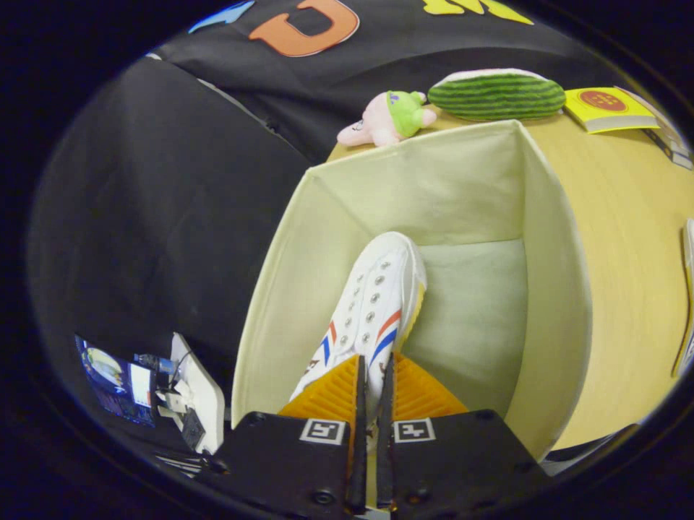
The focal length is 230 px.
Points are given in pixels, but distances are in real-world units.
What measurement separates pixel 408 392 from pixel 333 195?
211 millimetres

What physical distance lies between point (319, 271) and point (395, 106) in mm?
420

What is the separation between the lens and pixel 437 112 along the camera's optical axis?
1.457 feet

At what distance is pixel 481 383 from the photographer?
0.554 ft

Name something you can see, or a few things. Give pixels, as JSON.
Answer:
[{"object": "storage box", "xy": [551, 289]}]

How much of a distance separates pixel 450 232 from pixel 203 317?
888mm

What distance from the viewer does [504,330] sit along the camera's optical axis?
0.183 meters

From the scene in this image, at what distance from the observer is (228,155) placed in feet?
2.224

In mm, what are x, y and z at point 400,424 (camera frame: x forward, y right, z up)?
(59, 16, -65)

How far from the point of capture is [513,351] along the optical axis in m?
0.166

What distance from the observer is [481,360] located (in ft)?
0.598

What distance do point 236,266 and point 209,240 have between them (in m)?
0.157

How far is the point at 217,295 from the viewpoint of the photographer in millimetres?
779

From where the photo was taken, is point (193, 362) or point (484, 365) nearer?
point (484, 365)

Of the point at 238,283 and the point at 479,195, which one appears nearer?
the point at 479,195

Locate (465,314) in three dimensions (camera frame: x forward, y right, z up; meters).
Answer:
(0.216, 0.124, -0.066)

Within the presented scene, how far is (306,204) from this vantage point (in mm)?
204

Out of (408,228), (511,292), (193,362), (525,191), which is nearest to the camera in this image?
(525,191)
